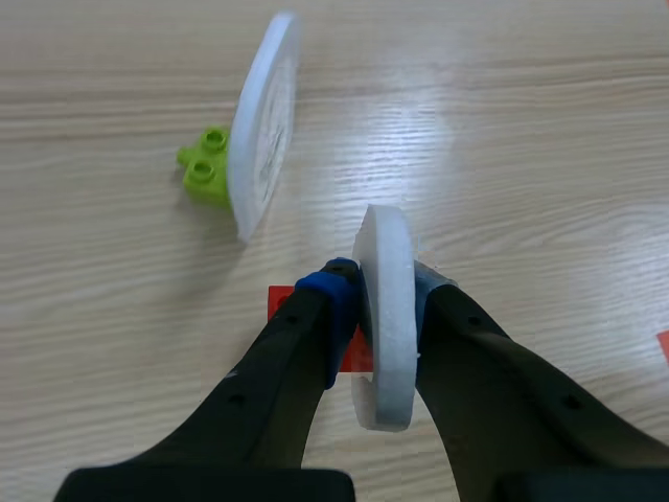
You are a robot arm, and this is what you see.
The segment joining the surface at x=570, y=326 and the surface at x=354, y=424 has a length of 0.13 m.
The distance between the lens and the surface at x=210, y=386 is 0.19 m.
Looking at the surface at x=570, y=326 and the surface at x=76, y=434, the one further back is the surface at x=570, y=326.
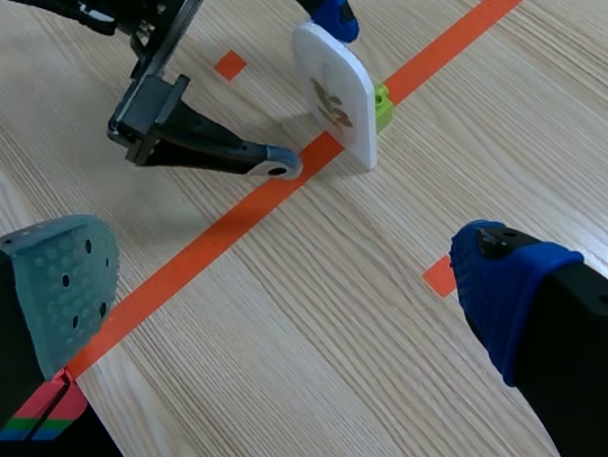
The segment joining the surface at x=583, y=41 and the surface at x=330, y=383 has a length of 0.29 m.
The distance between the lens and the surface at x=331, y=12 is 0.30 m.
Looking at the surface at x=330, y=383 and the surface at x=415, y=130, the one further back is the surface at x=415, y=130.
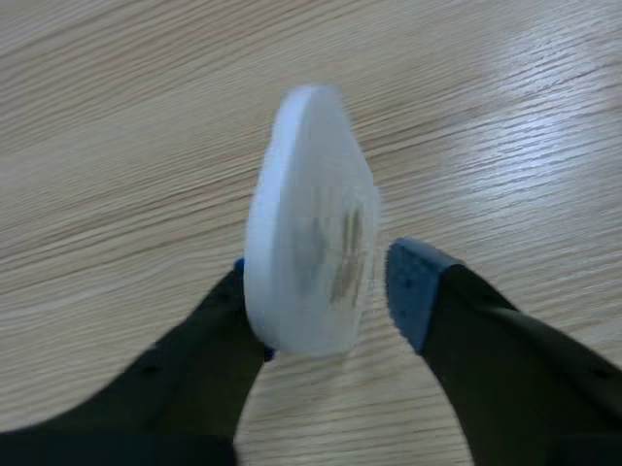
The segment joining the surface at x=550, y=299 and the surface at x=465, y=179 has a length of 0.06 m.
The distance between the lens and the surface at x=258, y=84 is 0.20 m.
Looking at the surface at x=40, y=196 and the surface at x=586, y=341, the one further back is the surface at x=40, y=196.
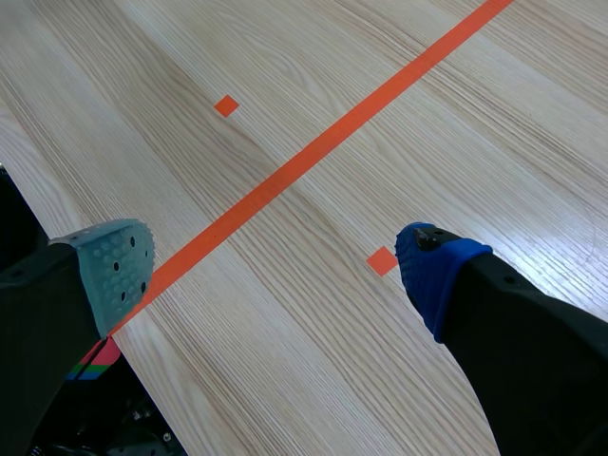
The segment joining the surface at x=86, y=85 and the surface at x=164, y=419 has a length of 0.35 m.
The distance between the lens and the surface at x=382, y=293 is 0.30 m.
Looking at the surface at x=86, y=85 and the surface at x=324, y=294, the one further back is the surface at x=86, y=85.
